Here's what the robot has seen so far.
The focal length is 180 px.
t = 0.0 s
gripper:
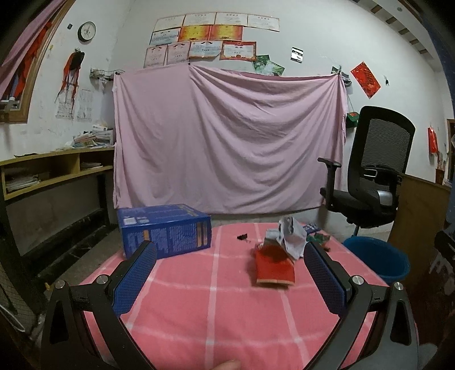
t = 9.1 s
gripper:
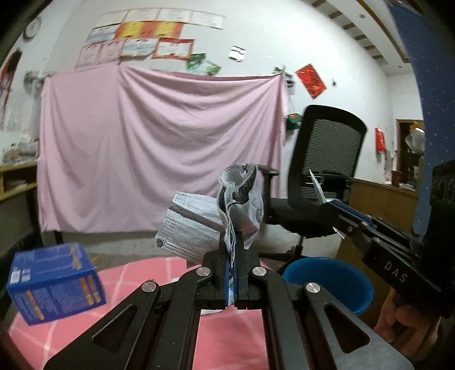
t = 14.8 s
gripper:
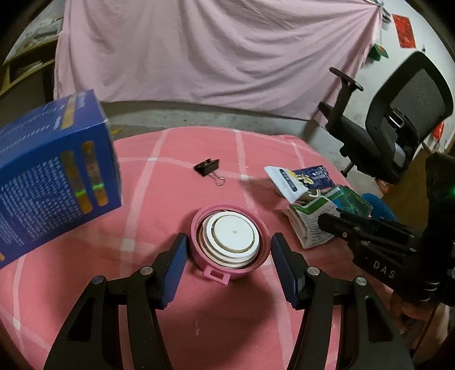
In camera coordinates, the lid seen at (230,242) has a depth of 11.2 centimetres.
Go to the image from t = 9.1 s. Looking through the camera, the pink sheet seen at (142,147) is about 95.7 centimetres away.
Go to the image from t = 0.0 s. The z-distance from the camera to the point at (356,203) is 68.7 centimetres.
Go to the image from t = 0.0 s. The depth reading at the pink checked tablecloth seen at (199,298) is 21.4 centimetres.
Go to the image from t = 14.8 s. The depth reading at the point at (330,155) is 126.4 centimetres.
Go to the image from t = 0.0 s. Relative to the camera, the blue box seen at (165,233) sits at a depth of 29.9 centimetres.
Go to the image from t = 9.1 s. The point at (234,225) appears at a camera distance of 12.0 centimetres.
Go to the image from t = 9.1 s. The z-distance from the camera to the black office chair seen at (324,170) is 68.6 centimetres.
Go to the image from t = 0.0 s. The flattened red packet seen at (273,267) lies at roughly 25.5 centimetres from the camera.
